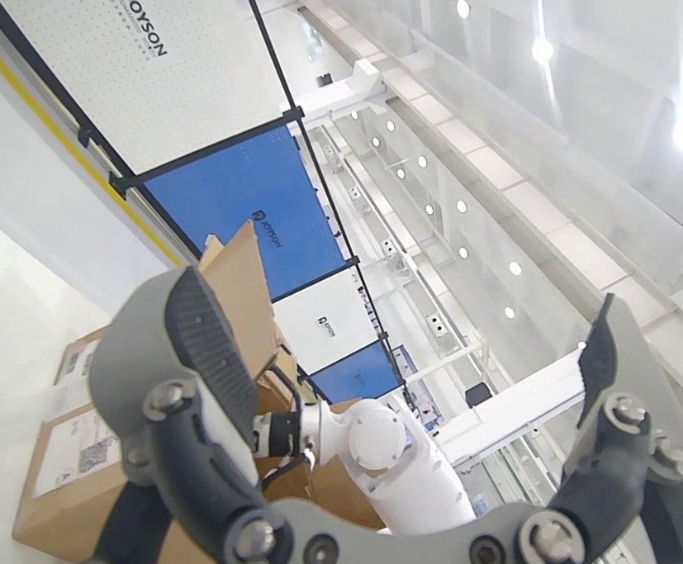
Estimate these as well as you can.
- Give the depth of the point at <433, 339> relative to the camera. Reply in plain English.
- It's 711 cm away.
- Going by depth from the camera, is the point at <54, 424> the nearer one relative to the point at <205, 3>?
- yes
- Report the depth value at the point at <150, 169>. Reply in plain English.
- Around 253 cm.
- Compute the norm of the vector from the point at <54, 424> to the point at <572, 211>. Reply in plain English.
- Looks like 611 cm.
